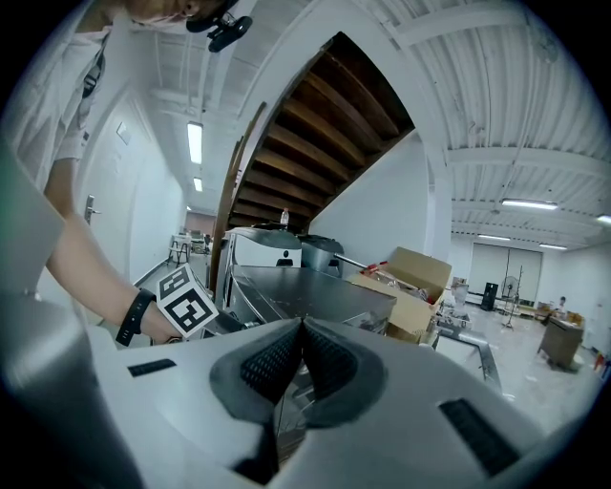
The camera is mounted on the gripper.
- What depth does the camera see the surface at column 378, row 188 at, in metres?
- Approximately 1.532m.
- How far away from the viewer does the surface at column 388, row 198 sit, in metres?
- Looks like 1.456m.
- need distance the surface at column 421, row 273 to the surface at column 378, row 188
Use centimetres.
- I get 105.2cm.
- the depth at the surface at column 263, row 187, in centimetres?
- Somewhere near 166.2cm.
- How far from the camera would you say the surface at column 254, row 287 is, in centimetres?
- It's 44.3cm away.
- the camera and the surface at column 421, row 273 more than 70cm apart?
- Yes
